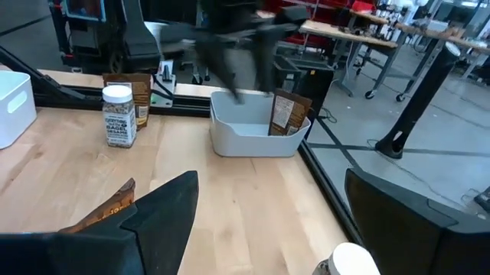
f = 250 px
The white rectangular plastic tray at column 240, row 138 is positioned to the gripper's left.
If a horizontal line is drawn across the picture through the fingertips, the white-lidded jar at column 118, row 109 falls above it.
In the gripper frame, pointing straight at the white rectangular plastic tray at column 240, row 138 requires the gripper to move down.
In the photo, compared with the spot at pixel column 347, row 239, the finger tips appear higher.
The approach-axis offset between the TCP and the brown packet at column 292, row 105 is 16 inches.
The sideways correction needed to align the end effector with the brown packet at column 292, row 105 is 3 inches right.
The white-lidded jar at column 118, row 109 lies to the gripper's left.
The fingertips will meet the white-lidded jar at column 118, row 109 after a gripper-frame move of 9 inches left, 2 inches down and 12 inches forward.
